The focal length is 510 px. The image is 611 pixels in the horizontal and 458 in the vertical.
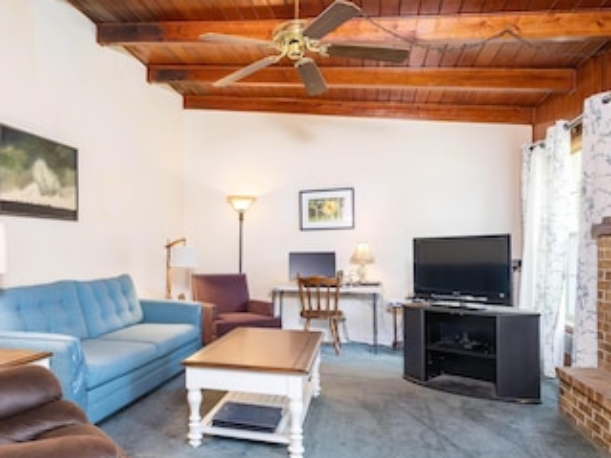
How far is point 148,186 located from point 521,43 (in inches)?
137

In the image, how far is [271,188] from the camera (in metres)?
6.13

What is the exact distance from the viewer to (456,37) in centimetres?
397

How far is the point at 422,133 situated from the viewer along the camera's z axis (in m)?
5.99

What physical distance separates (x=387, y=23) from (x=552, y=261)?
8.00 ft

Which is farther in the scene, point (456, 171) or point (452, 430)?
point (456, 171)

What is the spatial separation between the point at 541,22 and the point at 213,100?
10.9 feet

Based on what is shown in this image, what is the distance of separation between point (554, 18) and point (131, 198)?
11.9ft

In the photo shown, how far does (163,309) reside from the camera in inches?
171

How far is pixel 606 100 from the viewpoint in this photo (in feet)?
13.8

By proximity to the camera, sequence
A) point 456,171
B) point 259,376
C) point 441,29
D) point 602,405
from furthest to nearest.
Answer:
1. point 456,171
2. point 441,29
3. point 602,405
4. point 259,376

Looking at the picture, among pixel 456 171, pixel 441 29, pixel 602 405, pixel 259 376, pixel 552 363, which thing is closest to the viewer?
pixel 259 376

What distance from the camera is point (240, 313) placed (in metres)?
5.30

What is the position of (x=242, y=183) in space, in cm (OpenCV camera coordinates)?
(-81, -55, 616)

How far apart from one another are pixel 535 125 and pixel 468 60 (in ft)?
4.80

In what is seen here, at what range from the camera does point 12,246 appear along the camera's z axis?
3.10m

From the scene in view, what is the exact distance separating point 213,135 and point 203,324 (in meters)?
2.71

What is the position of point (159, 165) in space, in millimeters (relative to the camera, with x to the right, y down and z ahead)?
(-1661, -716, 5515)

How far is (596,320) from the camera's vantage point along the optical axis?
411cm

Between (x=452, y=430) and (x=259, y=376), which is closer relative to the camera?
(x=259, y=376)

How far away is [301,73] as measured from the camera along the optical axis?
3.25m

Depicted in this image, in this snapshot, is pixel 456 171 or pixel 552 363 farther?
pixel 456 171

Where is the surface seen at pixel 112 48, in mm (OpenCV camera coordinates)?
(-1809, -1681, 4487)
